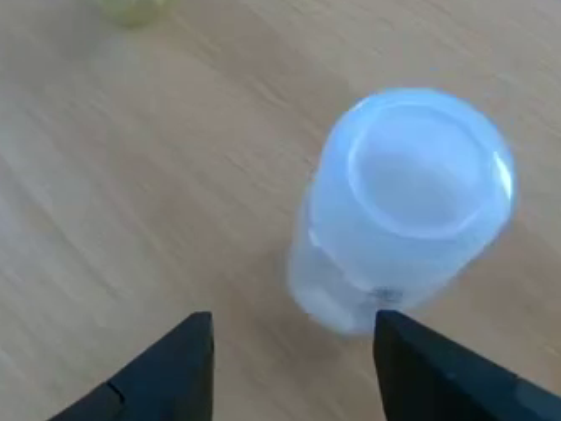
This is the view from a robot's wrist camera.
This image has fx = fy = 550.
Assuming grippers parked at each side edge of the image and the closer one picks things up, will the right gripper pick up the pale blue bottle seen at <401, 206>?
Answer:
yes
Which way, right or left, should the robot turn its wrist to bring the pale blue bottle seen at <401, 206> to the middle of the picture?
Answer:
right
